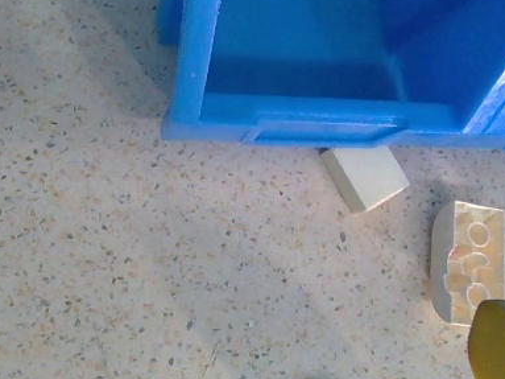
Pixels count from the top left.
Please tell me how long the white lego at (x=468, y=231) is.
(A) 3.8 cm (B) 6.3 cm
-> (B)
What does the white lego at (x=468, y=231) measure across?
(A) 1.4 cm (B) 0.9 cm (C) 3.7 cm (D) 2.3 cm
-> (C)
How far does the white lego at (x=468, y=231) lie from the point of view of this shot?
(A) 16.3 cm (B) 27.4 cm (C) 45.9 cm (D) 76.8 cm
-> (B)
